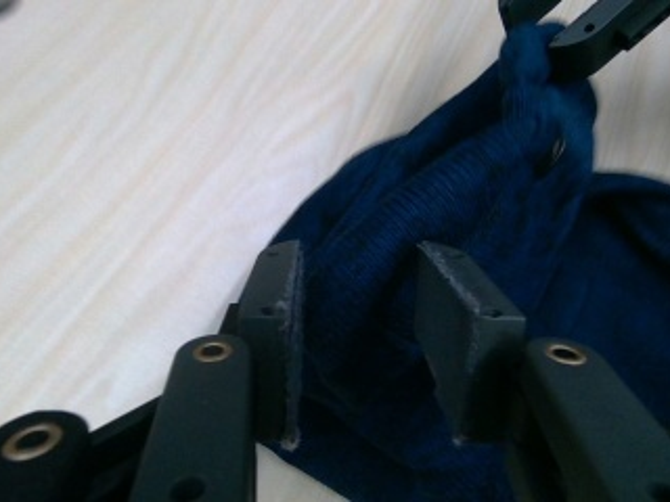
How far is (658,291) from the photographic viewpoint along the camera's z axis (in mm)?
215

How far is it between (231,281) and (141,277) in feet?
0.15

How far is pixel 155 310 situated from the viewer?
0.711 ft

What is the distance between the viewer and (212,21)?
0.32m

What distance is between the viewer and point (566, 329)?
21.2 cm

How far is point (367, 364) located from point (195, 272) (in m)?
0.14

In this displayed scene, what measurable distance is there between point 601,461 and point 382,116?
0.26 metres

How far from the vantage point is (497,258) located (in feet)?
0.47

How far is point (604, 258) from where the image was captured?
0.23m

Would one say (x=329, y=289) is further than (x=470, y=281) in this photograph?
Yes

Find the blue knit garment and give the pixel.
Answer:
(524, 241)

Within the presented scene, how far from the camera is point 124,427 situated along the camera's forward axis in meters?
0.06

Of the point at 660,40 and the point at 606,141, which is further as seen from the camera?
the point at 660,40

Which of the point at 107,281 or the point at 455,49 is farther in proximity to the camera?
the point at 455,49

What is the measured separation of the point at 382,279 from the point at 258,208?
5.78 inches

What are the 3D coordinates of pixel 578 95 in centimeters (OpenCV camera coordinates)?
(8.7, -5.6, 16.4)

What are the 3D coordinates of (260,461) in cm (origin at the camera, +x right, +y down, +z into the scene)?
(-3.1, 8.8, 18.8)

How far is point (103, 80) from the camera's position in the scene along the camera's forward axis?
291mm
